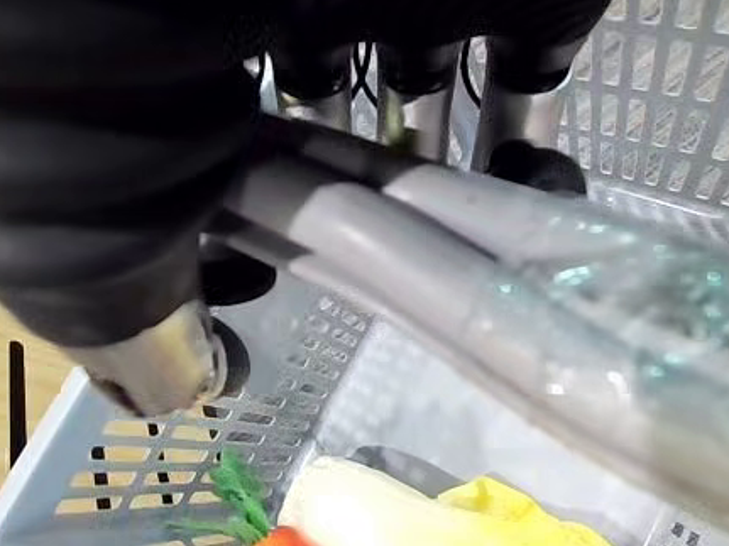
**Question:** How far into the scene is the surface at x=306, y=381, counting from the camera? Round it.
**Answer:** Depth: 35 cm.

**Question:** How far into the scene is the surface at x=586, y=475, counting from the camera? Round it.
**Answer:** Depth: 31 cm.

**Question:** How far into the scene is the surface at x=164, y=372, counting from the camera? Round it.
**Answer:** Depth: 8 cm.

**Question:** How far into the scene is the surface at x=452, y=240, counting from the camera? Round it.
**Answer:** Depth: 6 cm.

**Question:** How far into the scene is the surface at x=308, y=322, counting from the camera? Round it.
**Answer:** Depth: 32 cm.

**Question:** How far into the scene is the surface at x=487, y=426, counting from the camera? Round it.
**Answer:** Depth: 33 cm.

